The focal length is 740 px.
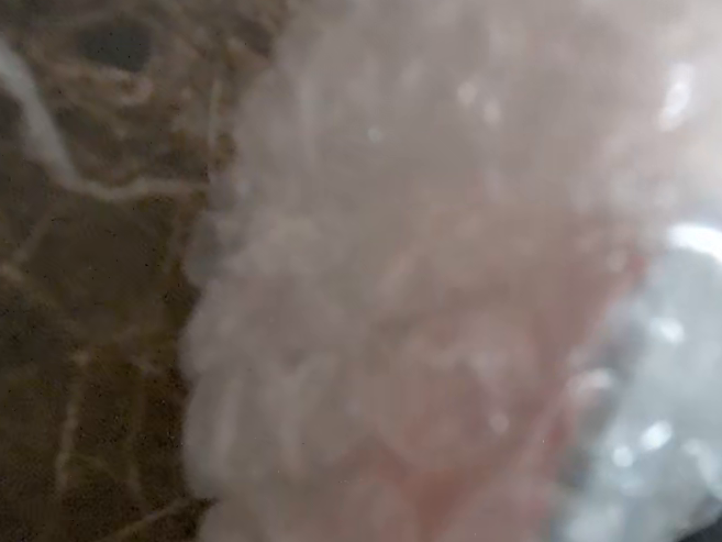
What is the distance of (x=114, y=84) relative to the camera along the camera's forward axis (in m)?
0.08

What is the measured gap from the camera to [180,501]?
86 millimetres

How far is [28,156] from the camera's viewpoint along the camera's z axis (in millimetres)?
79

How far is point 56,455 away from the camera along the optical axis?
0.08m

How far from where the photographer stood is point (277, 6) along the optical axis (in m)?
0.09

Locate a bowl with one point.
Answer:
[414, 510]

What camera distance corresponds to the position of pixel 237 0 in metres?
0.09
